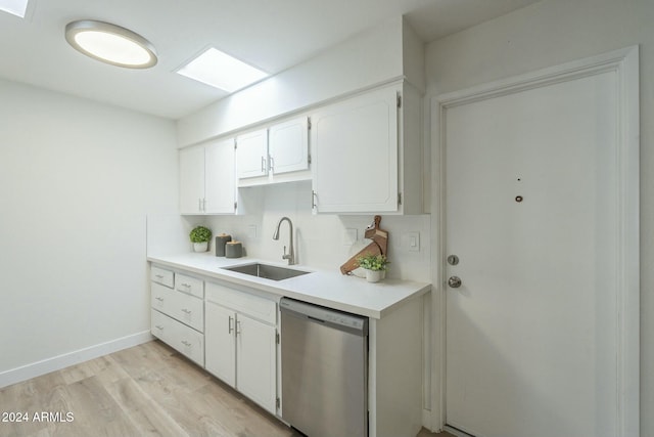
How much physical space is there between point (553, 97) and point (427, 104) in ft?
2.09

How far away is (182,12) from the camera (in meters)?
1.59

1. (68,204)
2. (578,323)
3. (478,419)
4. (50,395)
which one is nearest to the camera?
(578,323)

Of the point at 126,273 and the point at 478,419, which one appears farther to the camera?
the point at 126,273

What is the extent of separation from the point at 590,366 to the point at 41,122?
413 centimetres

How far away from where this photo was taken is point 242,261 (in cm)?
280

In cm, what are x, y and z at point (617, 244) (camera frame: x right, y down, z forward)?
(132, 12, 134)

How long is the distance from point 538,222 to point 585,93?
0.66m

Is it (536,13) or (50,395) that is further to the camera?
(50,395)

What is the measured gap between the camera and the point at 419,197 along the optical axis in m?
1.82

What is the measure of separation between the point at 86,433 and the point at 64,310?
1.27 meters

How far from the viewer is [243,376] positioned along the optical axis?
2037mm

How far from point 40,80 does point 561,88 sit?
3.61 metres

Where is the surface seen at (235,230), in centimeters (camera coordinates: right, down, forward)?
(-99, 13, 318)

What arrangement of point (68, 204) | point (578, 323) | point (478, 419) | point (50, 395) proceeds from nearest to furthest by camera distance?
1. point (578, 323)
2. point (478, 419)
3. point (50, 395)
4. point (68, 204)

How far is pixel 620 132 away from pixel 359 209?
127cm

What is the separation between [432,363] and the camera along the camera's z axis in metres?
1.83

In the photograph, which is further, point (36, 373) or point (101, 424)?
point (36, 373)

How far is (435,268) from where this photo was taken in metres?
1.82

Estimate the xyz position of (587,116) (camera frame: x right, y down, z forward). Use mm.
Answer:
(1259, -495, 1429)

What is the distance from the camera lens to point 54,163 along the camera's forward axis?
2.57 m

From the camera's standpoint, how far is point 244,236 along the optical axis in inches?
121

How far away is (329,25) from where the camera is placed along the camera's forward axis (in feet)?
5.57
